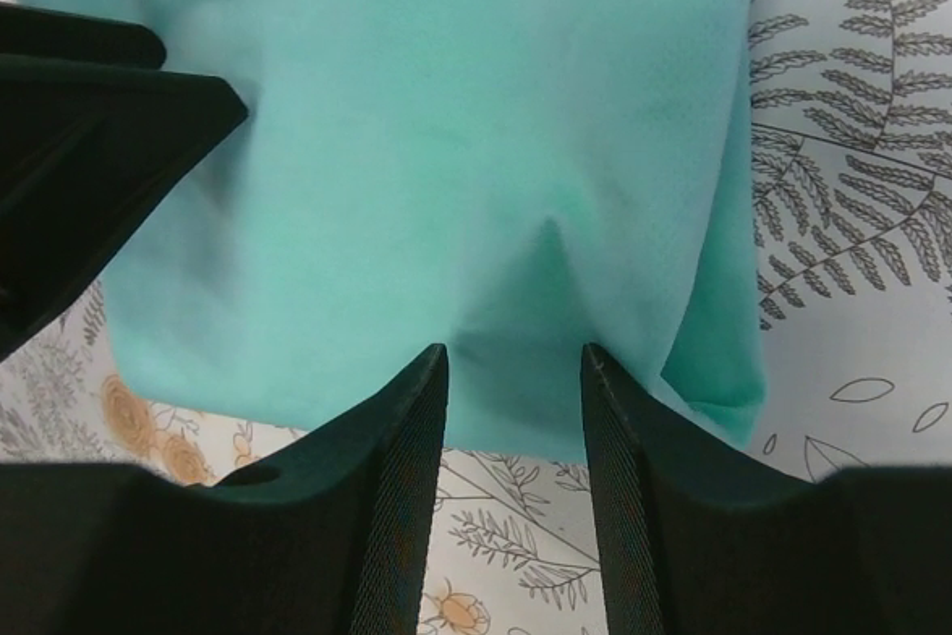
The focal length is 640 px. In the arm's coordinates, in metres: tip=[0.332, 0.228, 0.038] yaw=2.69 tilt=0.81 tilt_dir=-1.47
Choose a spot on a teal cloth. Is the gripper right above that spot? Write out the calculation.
Teal cloth: pixel (488, 159)
Spot straight below the gripper: (532, 346)
Offset right in the image ≈ -0.013 m
Offset up in the image ≈ 0.046 m
Image right, in the arm's axes = (cos(yaw), sin(yaw)) = (cos(2.69), sin(2.69)) = (-0.900, 0.436)
Image up, in the arm's axes = (-sin(yaw), cos(yaw)) = (-0.436, -0.900)
Move = offset right × image right + offset up × image up = -0.013 × (-0.900, 0.436) + 0.046 × (-0.436, -0.900) = (-0.008, -0.047) m
Target = tip + move = (0.332, 0.228) + (-0.008, -0.047) = (0.324, 0.181) m
Length of the move = √((-0.008)² + (-0.047)²) = 0.048 m
Lined up (within 0.02 m)? 0.048 ≥ 0.02, so no
